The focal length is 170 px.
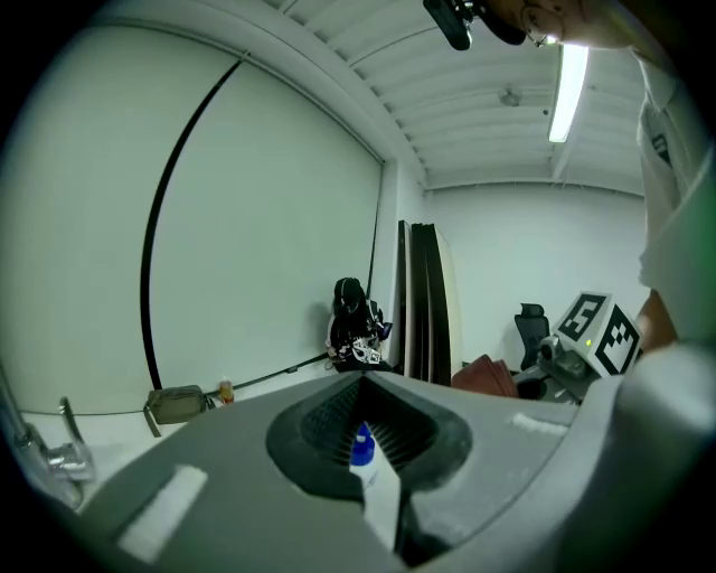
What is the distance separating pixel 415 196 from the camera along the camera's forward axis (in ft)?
7.098

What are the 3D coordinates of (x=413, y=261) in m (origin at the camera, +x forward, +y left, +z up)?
(1.751, -0.573, 0.270)

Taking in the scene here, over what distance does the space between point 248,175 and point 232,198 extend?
0.177 m

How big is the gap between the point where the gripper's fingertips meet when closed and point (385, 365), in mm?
1055

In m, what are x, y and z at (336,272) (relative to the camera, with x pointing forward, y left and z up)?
(1.393, 0.198, 0.117)

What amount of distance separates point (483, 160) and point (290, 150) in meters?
2.448

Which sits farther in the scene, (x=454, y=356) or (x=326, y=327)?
(x=454, y=356)

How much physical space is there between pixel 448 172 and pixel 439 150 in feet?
1.662

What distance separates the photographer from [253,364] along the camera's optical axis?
2.830 ft

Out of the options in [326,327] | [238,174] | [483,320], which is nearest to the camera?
[238,174]

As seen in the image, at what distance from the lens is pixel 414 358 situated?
68.81 inches

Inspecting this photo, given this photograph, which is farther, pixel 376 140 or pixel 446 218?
pixel 446 218

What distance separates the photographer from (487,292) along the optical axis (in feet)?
6.414

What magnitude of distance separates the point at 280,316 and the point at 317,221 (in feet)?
2.380

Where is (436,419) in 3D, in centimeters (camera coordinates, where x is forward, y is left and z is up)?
(6.0, -3.5, -6.0)

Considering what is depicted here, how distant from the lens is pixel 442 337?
1.563 m

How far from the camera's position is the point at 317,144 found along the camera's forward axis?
1071 millimetres

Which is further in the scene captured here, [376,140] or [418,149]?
[418,149]

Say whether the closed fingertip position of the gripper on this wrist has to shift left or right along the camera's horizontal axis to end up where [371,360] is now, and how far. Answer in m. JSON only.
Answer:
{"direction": "right", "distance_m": 0.069}

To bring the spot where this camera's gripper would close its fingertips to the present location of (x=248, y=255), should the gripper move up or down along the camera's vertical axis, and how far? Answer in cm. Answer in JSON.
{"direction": "up", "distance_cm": 22.2}

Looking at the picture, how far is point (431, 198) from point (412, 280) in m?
1.670

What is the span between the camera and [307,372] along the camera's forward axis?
1.140 meters

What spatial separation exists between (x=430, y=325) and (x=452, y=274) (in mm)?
848

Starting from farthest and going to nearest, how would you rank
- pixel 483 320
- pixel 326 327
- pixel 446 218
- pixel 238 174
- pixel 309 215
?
pixel 446 218 > pixel 483 320 > pixel 326 327 > pixel 309 215 > pixel 238 174

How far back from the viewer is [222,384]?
661mm

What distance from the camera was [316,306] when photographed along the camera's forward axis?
1249 mm

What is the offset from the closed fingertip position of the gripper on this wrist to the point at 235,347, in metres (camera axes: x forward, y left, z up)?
(0.665, 0.692, -0.283)
